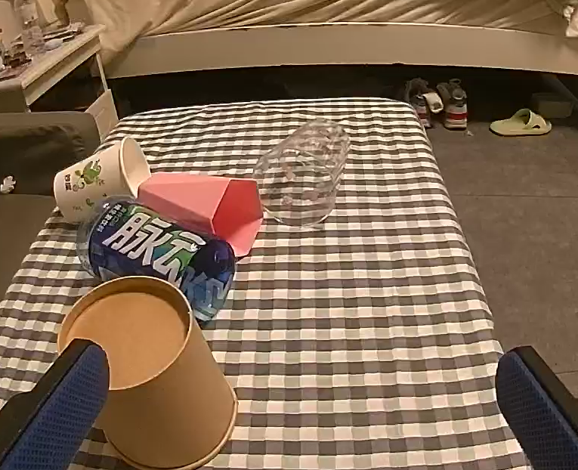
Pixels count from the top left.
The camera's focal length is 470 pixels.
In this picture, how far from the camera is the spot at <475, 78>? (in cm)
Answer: 160.9 cm
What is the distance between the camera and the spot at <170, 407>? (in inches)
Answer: 8.3 in
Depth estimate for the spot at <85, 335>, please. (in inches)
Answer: 8.7 in
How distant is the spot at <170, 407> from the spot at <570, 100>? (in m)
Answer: 1.883 m
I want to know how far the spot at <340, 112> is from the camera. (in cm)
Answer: 55.9 cm
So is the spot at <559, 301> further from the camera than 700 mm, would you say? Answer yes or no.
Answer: Yes
